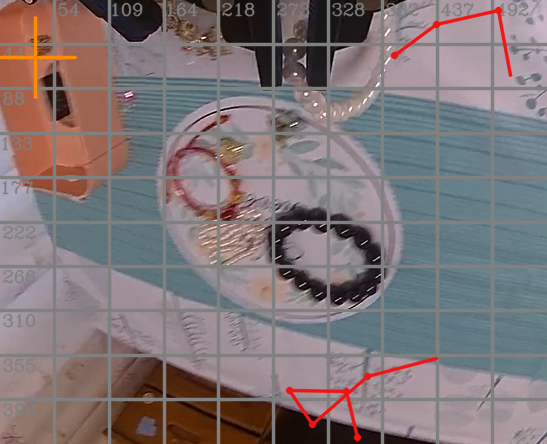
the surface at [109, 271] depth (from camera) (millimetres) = 454
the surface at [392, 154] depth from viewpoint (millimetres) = 234
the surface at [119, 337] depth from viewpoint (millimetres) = 558
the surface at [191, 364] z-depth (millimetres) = 497
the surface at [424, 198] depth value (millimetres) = 241
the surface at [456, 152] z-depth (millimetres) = 216
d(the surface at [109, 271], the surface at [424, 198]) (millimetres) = 371
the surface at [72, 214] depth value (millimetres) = 425
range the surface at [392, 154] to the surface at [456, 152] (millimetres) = 40
